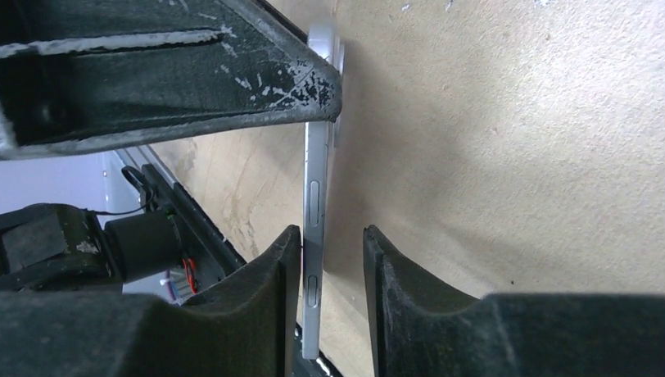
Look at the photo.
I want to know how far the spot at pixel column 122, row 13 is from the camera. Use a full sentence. The estimated depth of the spot at pixel column 122, row 13 from the camera is 3.3 inches.
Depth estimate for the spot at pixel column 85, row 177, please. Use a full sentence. The camera sees the spot at pixel column 85, row 177 at a depth of 22.3 inches.
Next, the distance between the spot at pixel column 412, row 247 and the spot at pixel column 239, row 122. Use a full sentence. The actual distance between the spot at pixel column 412, row 247 and the spot at pixel column 239, row 122 is close to 4.3 inches.
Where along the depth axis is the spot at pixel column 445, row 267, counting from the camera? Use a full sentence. The camera depth at the spot at pixel column 445, row 267 is 6.3 inches.
